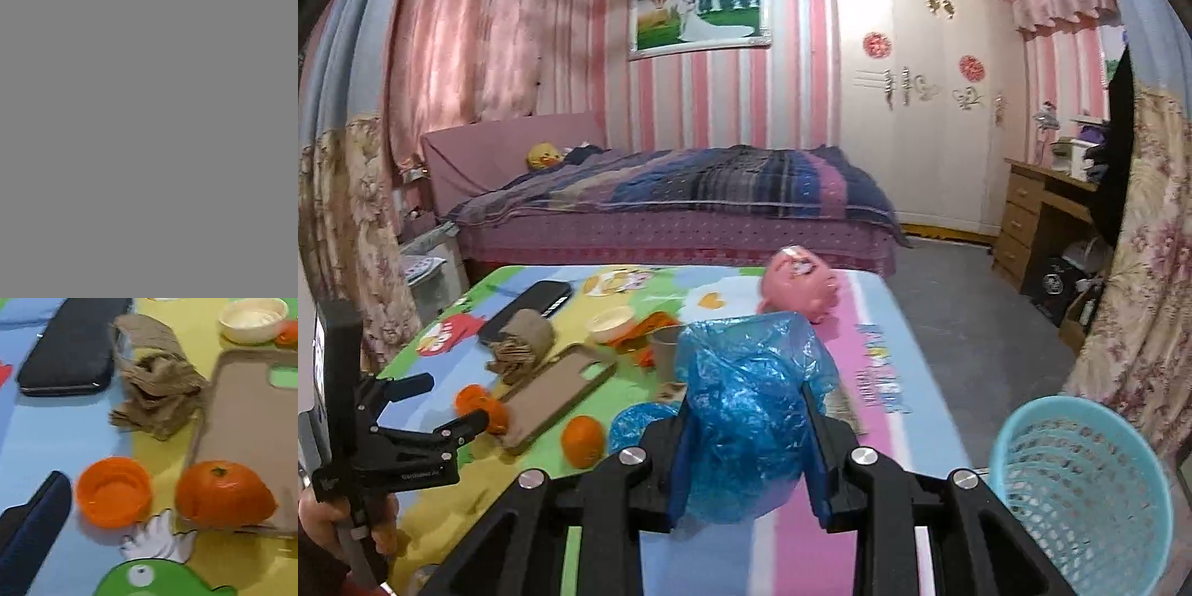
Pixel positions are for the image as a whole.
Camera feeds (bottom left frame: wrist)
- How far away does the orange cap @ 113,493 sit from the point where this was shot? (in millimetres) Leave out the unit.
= 176
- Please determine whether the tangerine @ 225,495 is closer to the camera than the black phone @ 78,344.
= Yes
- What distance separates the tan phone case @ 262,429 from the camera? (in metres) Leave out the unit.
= 0.192
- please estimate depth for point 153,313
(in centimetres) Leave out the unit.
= 31.2
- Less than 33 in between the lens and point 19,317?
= Yes
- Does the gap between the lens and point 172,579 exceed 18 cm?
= No
